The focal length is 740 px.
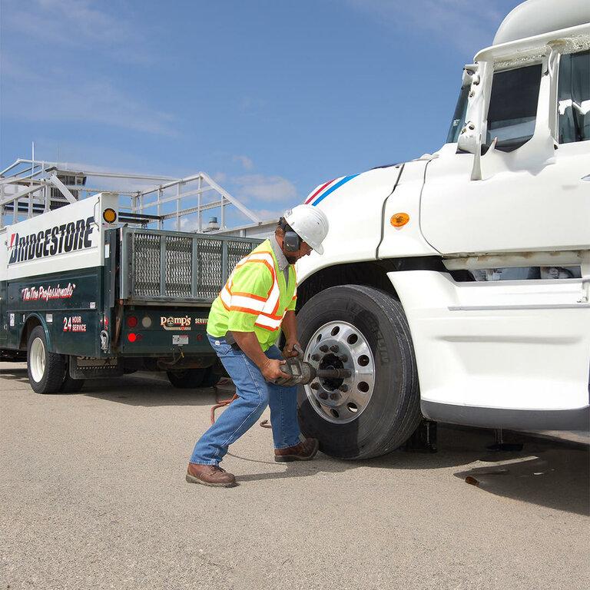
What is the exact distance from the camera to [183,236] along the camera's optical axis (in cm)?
855

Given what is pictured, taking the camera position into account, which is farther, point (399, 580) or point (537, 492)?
point (537, 492)

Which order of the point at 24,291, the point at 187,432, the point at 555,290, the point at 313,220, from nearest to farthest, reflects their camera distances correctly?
the point at 555,290, the point at 313,220, the point at 187,432, the point at 24,291

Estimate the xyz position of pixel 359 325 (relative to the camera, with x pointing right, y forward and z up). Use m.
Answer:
(0.41, 4.71, -0.19)

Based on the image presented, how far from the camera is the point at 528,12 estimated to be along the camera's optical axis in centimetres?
444

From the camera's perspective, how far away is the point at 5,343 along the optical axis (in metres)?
10.7

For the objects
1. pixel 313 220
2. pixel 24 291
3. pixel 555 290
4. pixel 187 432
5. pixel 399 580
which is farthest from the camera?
pixel 24 291

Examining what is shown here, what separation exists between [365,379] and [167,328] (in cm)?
418

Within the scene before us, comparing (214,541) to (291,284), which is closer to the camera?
(214,541)

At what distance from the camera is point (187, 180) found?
15984 mm

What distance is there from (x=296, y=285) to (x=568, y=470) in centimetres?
218

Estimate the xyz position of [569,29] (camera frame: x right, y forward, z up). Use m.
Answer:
(1.43, 3.86, 1.39)

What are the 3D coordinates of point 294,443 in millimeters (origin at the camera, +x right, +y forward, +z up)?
(-3, 4949, -995)

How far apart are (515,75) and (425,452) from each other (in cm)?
263

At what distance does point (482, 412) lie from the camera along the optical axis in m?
3.86

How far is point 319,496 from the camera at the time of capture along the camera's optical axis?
4164mm

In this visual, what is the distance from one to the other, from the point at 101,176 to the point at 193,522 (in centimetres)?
1314

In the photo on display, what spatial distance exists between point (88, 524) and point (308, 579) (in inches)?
49.3

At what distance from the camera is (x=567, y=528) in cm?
370

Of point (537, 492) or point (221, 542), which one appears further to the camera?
point (537, 492)

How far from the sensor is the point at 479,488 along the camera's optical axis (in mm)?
4395

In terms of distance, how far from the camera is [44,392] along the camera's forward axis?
30.3 feet

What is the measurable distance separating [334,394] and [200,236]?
14.1 ft
